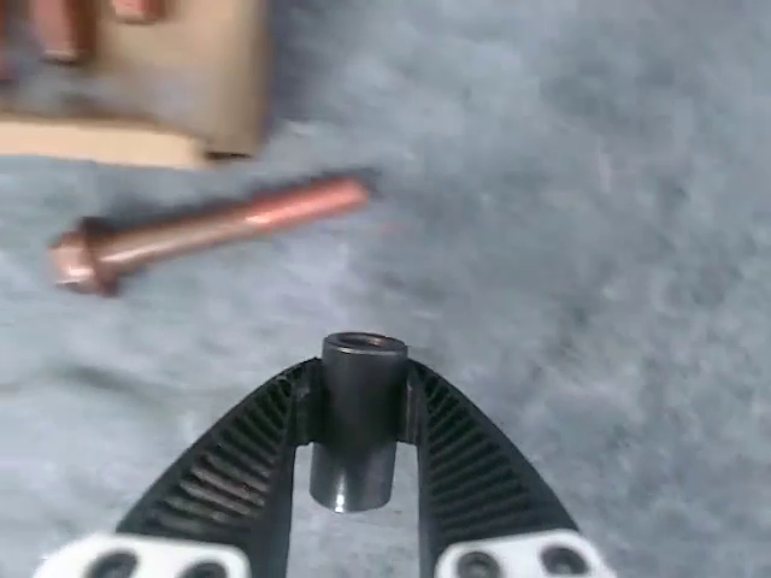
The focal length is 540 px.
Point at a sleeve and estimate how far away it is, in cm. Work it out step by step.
Position in the image: (358, 434)
Opposite edges: (352, 511), (368, 334)
Size in pixels = sqrt((368 - 352)**2 + (511 - 334)**2) = 178 px
True size ~ 3.9 cm
Depth = focal length * true size / size in pixels = 540 * 3.9 / 178 = 11.8 cm
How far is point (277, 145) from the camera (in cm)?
14.0
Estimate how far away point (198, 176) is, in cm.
14.2
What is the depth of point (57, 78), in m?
0.138
